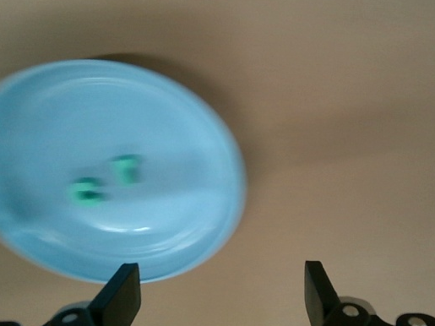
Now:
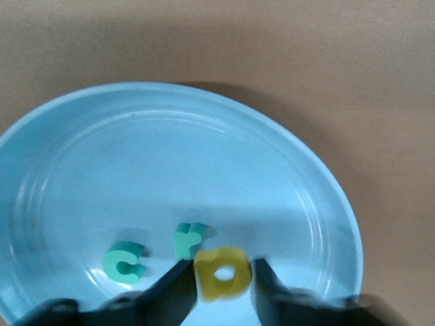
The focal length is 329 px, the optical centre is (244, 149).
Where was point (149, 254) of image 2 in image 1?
[101, 183]
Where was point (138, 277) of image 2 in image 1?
[97, 201]
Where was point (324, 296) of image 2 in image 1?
[226, 194]
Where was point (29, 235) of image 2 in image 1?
[10, 181]
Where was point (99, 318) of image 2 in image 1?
on the gripper
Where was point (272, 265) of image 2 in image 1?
[189, 179]
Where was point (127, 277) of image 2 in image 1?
[89, 201]
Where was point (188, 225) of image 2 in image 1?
[124, 159]
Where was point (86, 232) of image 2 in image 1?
[52, 174]
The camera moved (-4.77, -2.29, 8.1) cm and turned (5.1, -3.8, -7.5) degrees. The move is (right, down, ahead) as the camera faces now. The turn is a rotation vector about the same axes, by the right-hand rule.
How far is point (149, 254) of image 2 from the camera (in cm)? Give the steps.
Same point in image 1: (101, 183)
Lens distortion: small
Without the rotation = (101, 183) rotated by (-5.1, 3.8, 7.5) degrees = (120, 194)
Disparity in y = 194 - 254 = -60 px
Pixels from centre = 194 - 149 = 45 px
Depth = (focal length * move down - pixels from centre * move ahead) / disparity = (329 * (-2.29) - 45 * 8.1) / (-60) = (-753.41 - 364.5) / (-60) = -1117.91 / (-60) = 18.6 cm
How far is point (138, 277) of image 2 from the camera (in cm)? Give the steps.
Same point in image 1: (97, 201)
Lens distortion: small
Without the rotation = (97, 201) rotated by (-5.1, 3.8, 7.5) degrees = (113, 211)
Disparity in y = 211 - 277 = -66 px
Pixels from centre = 211 - 149 = 62 px
Depth = (focal length * move down - pixels from centre * move ahead) / disparity = (329 * (-2.29) - 62 * 8.1) / (-66) = (-753.41 - 502.2) / (-66) = -1255.61 / (-66) = 19.0 cm
